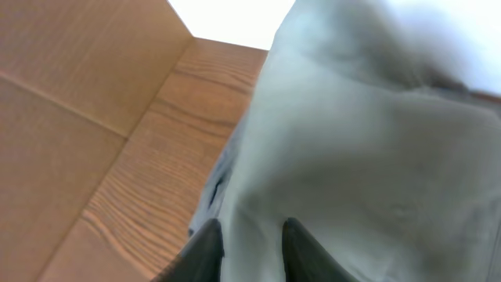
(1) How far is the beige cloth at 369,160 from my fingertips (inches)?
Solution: 7.9
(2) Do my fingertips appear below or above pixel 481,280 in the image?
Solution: above
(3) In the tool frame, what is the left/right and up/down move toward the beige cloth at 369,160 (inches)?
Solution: 4.7 to the right, 2.3 down
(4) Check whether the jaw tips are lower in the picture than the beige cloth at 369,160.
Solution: yes
